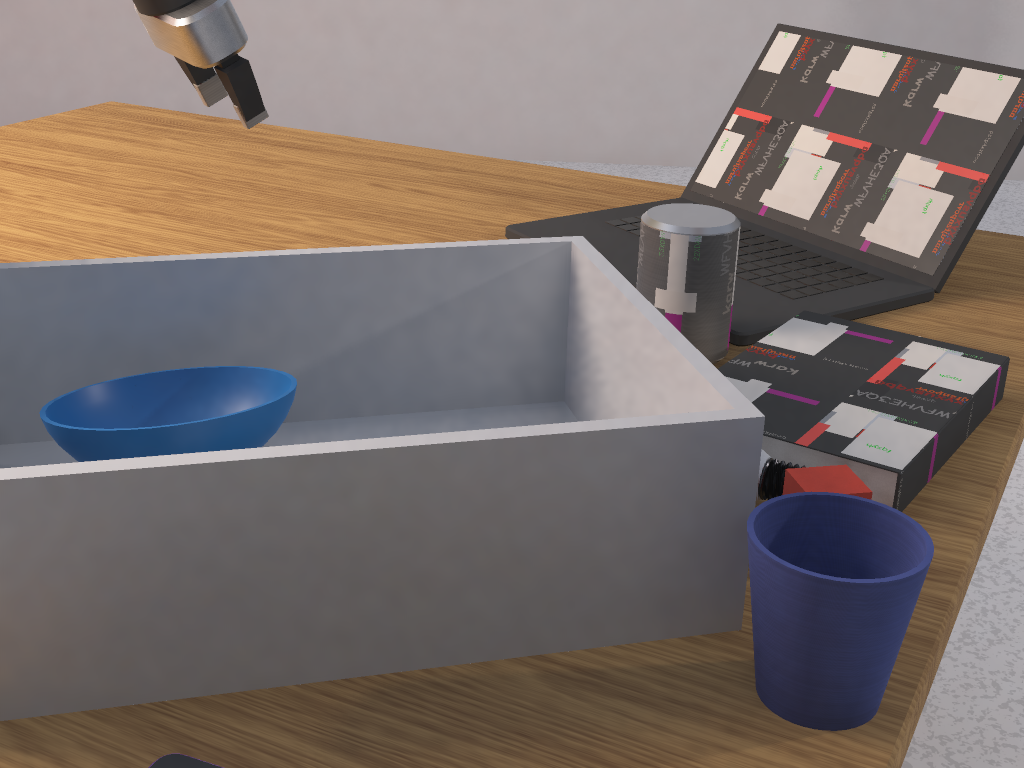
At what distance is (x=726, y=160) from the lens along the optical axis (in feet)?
4.549

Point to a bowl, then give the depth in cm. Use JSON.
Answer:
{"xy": [170, 407], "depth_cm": 79.9}

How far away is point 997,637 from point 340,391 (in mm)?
1239

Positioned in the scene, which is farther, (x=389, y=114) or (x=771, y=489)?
(x=389, y=114)

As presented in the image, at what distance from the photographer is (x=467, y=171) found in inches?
60.68

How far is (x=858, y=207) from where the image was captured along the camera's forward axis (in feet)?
4.081

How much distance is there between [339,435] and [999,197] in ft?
11.561

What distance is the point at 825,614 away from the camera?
0.570 meters

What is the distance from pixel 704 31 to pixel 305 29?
1.234 meters

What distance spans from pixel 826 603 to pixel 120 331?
48.3 cm

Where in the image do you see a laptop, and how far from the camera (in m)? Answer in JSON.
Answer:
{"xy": [839, 177], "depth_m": 1.273}

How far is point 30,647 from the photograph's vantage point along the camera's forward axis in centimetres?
58.3

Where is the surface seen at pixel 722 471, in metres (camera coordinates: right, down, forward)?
(0.101, 0.042, 0.636)

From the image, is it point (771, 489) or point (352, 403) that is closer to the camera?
point (771, 489)

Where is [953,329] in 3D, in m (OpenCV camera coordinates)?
(0.365, -0.045, 1.095)

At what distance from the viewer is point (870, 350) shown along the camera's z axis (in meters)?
0.956

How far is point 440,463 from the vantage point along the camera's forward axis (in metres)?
0.597

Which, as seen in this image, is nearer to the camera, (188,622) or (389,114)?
(188,622)

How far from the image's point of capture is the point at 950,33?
13.157ft
